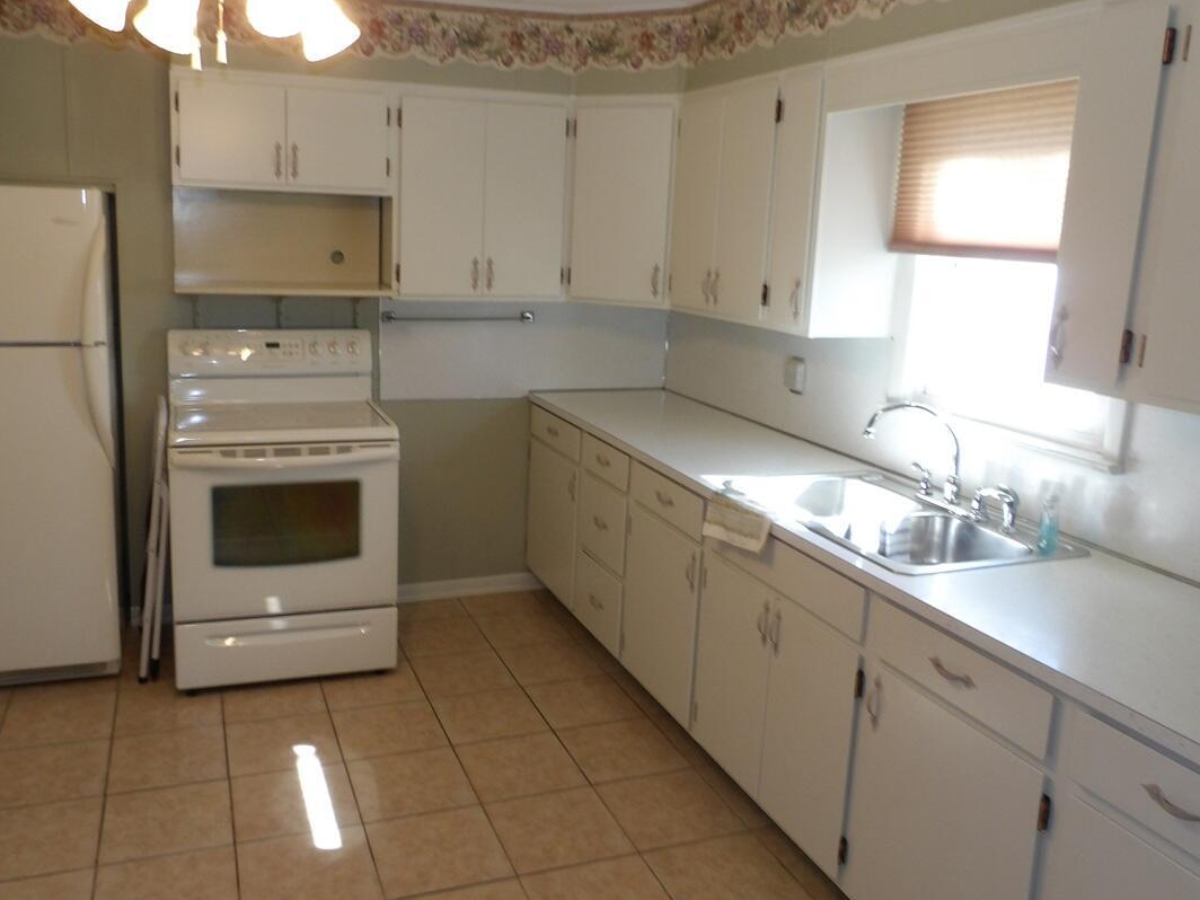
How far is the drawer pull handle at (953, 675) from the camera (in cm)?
192.8
